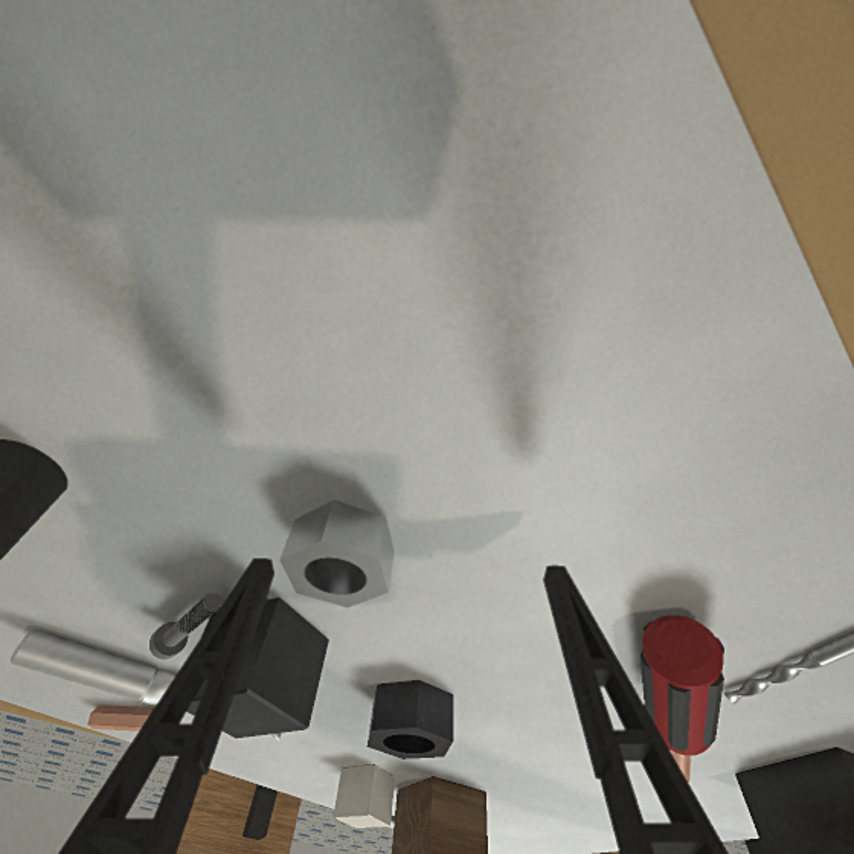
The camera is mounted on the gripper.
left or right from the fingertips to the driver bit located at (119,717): Left.
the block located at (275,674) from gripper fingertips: 7.1 centimeters.
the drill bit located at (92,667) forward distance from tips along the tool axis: 3.0 centimeters.
